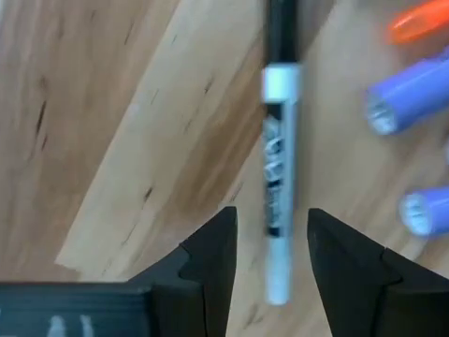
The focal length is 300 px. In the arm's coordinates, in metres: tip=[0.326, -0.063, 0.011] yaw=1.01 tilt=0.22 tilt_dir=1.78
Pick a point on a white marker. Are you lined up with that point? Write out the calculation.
White marker: pixel (275, 202)
Going straight down, the gripper lands at: (277, 222)
Error right in the image: about -0.001 m
Error up in the image: about 0.008 m
Image right, in the arm's axes = (cos(yaw), sin(yaw)) = (cos(1.01), sin(1.01)) = (0.532, 0.847)
Image up, in the arm's axes = (-sin(yaw), cos(yaw)) = (-0.847, 0.532)
Move = error right * image right + error up * image up = -0.001 * (0.532, 0.847) + 0.008 * (-0.847, 0.532) = (-0.007, 0.003) m
New position = tip + move = (0.326, -0.063) + (-0.007, 0.003) = (0.319, -0.060) m
Length of the move = sqrt((-0.007)^2 + 0.003^2) = 0.008 m
Lined up (within 0.02 m)? 0.008 < 0.02, so yes
